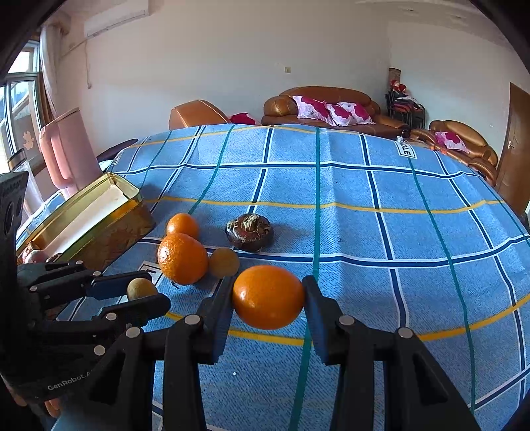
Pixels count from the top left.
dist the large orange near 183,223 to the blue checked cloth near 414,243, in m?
Estimated: 0.243 m.
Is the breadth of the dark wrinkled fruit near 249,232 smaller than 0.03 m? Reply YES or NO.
NO.
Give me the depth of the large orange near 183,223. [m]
Roughly 0.188 m.
